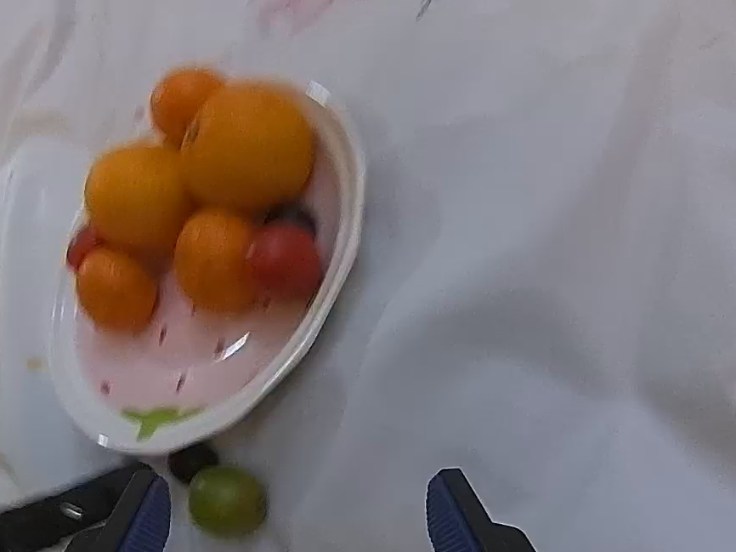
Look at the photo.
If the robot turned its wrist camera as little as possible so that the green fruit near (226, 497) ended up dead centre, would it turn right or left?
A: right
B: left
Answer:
B
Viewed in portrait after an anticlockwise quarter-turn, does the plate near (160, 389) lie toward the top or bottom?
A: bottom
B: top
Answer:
A
